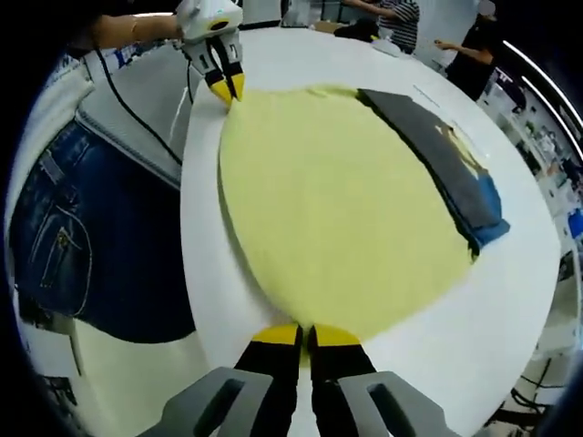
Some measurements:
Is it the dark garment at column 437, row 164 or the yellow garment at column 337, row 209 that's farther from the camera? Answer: the dark garment
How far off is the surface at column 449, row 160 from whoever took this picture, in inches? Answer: 8.8 inches
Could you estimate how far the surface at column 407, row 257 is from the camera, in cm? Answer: 15.5 centimetres
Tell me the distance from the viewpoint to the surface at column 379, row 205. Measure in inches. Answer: 7.0 inches
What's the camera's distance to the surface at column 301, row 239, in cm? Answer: 15.6 centimetres
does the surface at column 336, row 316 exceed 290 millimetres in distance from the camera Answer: no
